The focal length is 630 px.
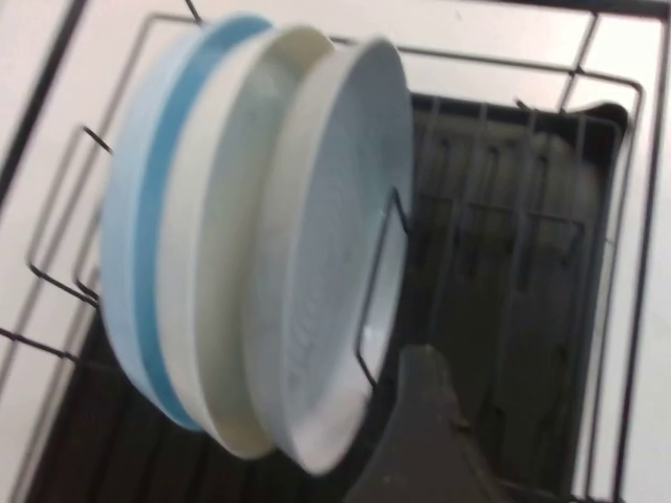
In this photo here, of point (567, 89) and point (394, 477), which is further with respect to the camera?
point (567, 89)

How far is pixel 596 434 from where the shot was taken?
0.34 meters

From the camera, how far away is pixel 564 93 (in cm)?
40.3

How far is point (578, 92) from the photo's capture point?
15.86 inches

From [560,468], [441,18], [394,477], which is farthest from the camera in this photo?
[441,18]

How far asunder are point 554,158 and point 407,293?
0.12 m

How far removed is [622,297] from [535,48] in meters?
0.18

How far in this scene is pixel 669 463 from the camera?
0.33 m

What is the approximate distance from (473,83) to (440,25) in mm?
54

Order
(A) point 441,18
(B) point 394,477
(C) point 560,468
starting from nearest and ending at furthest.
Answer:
(B) point 394,477, (C) point 560,468, (A) point 441,18

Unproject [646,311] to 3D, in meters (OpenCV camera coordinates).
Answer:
(0.174, 0.029, 0.352)

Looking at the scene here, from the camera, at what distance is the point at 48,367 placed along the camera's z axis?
423 mm

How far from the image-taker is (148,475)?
14.57 inches

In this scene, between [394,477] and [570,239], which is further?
[570,239]

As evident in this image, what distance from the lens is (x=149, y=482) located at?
1.208 feet

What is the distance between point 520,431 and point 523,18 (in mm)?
275

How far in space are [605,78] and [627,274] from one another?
12.6 cm

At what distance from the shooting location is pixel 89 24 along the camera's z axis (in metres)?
0.53

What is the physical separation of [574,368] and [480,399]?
2.05 inches

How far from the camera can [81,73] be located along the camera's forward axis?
51.2 centimetres

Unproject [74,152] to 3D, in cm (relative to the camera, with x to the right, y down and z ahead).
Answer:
(-19.2, -8.2, 48.5)

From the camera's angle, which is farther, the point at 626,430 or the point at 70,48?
the point at 70,48

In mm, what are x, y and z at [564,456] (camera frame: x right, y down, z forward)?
(121, 101, 330)
